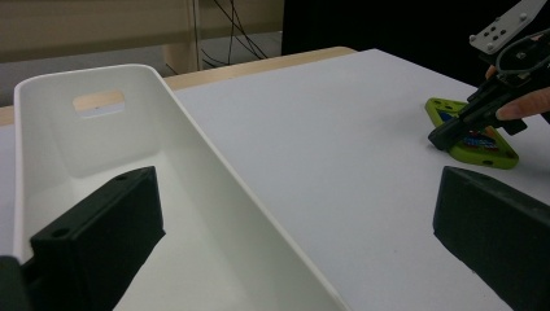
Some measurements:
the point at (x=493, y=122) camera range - 11.9 inches
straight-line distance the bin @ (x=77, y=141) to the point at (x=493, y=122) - 16.5 inches
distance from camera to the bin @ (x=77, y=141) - 9.8 inches
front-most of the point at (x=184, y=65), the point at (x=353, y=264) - the point at (x=353, y=264)
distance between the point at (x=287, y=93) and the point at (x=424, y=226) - 10.9 inches
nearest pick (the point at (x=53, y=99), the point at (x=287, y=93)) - the point at (x=53, y=99)
